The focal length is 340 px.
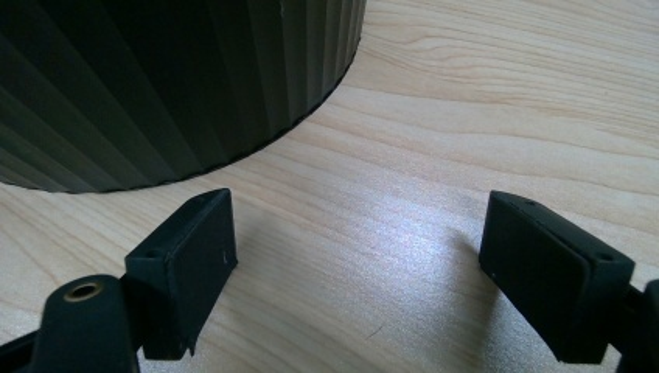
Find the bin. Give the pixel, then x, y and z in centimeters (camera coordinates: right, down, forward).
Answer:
(156, 76), at (-3.9, -2.5, 7.6)

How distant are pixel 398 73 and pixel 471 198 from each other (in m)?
0.060

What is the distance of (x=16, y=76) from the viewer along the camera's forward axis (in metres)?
0.066

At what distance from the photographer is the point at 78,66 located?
67mm

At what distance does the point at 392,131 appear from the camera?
124 mm

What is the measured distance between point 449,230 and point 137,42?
0.096 meters

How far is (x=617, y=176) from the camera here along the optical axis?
116mm

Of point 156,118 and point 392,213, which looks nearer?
point 156,118

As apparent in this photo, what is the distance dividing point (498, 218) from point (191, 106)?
0.082 meters

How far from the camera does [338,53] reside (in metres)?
0.120

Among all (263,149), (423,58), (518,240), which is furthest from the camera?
(423,58)

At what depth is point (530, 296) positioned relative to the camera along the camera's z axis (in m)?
0.073

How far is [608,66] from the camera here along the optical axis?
143mm

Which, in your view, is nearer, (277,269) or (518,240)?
(518,240)

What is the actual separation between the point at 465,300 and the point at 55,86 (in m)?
0.113

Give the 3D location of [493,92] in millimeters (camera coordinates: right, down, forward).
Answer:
(66, -38, 135)

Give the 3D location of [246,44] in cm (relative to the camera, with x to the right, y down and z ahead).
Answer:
(-2.0, -3.5, 8.2)

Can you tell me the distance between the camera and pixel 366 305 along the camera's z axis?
3.73 inches
